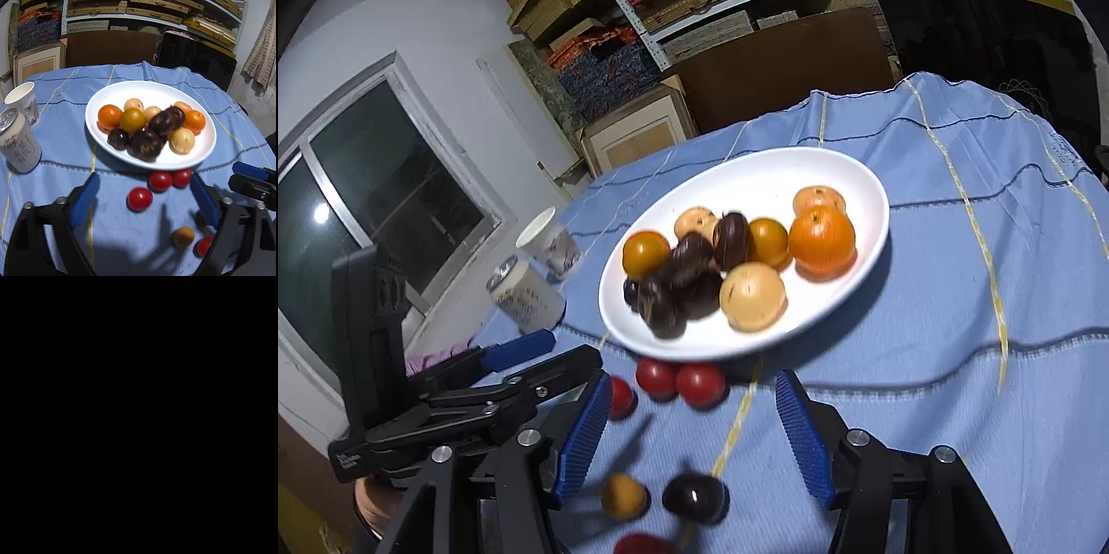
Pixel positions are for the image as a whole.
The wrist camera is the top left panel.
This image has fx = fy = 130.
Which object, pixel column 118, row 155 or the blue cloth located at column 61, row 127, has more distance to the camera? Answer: Probably the blue cloth located at column 61, row 127.
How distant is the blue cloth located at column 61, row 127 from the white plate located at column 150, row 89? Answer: roughly 9.2 inches
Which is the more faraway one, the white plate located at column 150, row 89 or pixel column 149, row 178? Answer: The more distant is the white plate located at column 150, row 89.
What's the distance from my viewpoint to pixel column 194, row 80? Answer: Looks like 19.6 inches.
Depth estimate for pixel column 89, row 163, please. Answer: I'd say 7.3 inches.
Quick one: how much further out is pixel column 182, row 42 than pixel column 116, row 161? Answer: By about 27.7 inches.
